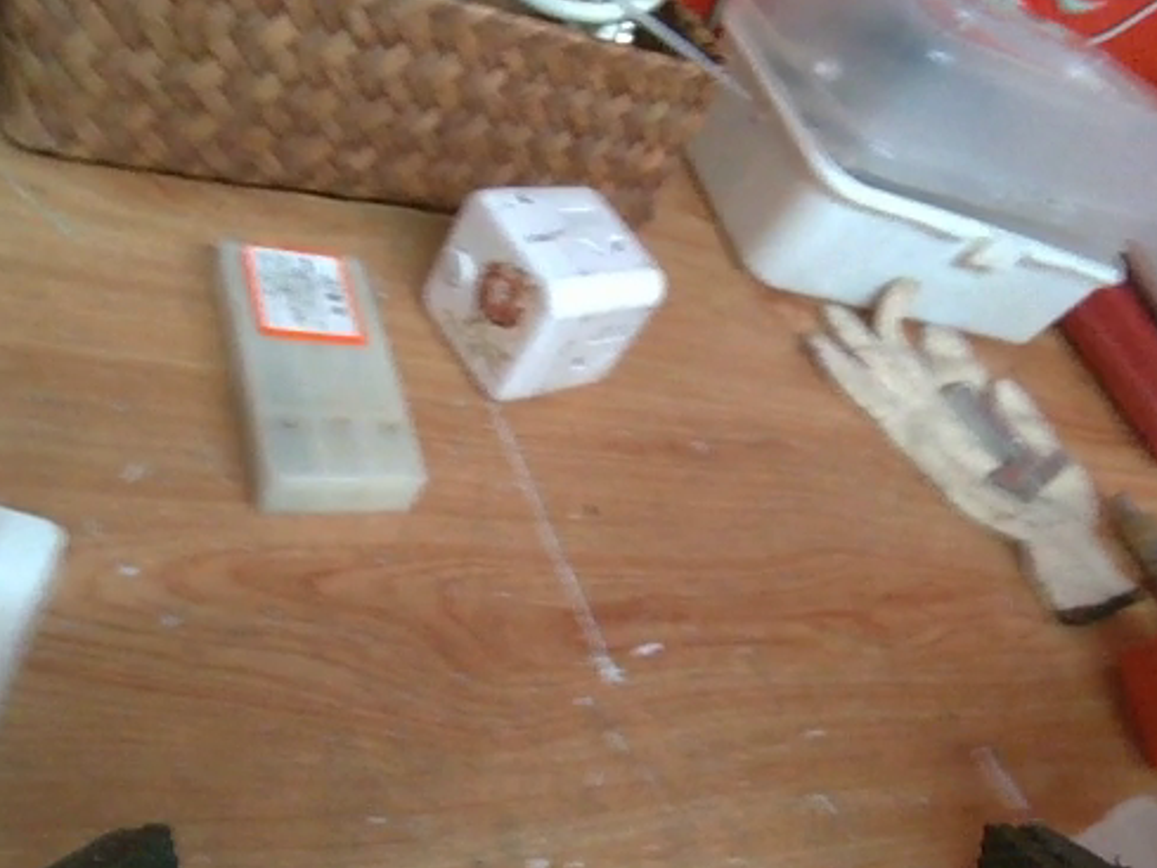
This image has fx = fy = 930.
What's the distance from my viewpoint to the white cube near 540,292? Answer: 11.8 in.
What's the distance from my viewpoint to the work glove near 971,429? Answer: 19.5 in.
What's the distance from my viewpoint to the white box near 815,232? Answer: 17.8 in.
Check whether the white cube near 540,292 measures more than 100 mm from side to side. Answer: No.
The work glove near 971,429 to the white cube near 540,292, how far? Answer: 11.8 in.
